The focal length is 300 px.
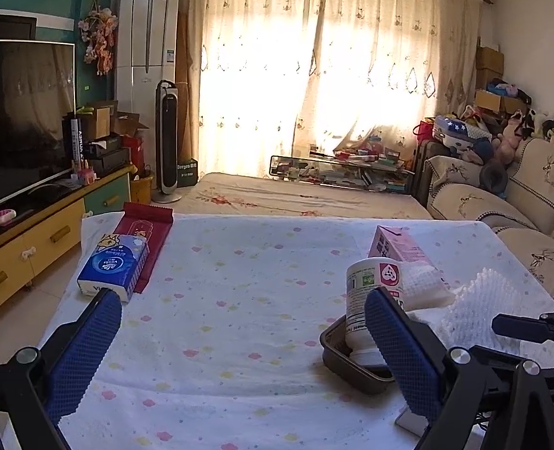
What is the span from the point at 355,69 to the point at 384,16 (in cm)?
62.5

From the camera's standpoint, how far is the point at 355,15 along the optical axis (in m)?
2.200

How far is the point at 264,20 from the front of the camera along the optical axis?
2.279 m

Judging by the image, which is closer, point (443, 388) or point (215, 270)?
point (443, 388)

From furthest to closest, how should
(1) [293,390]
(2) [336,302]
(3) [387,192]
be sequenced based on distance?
(3) [387,192] → (2) [336,302] → (1) [293,390]

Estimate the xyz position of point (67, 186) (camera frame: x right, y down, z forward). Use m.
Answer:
(-1.172, -0.207, 1.391)

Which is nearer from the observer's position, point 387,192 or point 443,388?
point 443,388

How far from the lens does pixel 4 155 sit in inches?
40.94

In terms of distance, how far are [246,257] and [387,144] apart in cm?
267.1

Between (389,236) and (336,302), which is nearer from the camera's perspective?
(336,302)

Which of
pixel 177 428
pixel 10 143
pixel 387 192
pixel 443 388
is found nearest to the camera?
pixel 443 388

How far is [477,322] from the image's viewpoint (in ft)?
0.596

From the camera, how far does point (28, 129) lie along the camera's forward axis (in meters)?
1.175

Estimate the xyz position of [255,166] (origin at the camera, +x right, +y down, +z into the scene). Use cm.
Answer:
(-20.3, -55.8, 285.6)

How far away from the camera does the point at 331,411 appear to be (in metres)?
0.180

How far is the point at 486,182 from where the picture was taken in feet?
5.991

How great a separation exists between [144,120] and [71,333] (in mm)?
2437

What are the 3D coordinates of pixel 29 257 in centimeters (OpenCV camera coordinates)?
(-114.1, 17.0, 105.0)

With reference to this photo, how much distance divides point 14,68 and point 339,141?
2631 millimetres

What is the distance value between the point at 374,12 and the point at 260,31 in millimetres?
1096

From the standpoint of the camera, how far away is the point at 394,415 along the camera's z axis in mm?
175

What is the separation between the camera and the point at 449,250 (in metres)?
0.393

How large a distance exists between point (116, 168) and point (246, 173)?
1323mm
